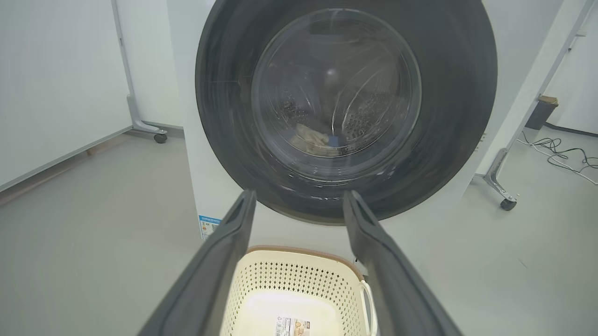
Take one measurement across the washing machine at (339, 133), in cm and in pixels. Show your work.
True size: about 57.9 cm
Edge pixels: (184, 133), (495, 133)
Size in the image = 495 - 184 = 311 px
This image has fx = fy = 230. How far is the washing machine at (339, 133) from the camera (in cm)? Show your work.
Depth = focal length * true size / size in the image = 230 * 57.9 / 311 = 42.8 cm
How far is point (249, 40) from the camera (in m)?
0.363
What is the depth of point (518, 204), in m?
1.051
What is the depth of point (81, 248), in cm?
62.7
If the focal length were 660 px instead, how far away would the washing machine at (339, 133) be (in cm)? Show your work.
Depth = focal length * true size / size in the image = 660 * 57.9 / 311 = 122.9 cm
